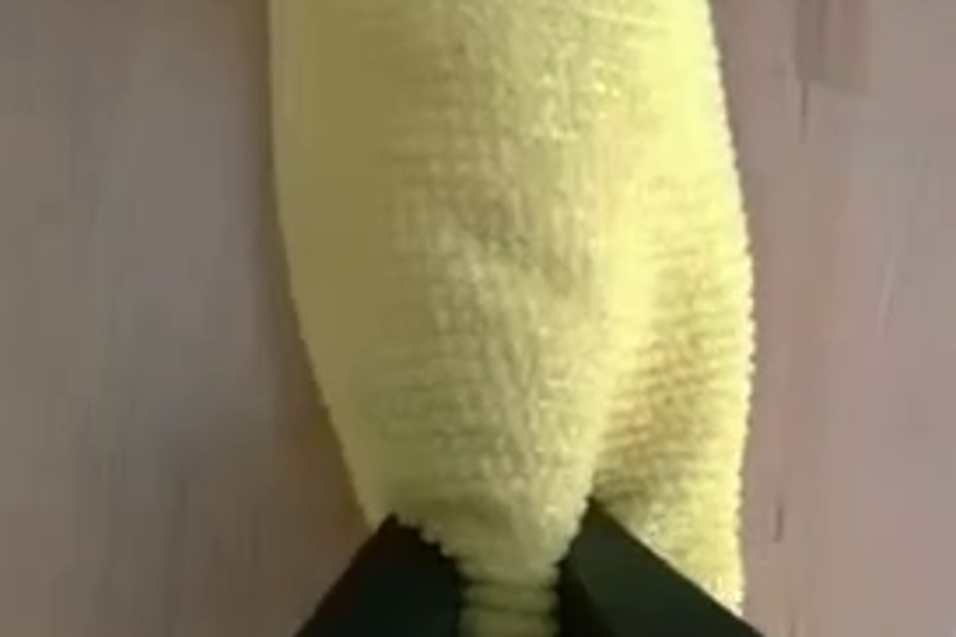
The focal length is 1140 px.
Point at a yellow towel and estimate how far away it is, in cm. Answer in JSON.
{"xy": [506, 173], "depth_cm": 9.8}
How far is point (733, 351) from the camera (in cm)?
10.8
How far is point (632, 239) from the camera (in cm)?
10.2
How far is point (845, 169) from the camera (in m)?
0.127
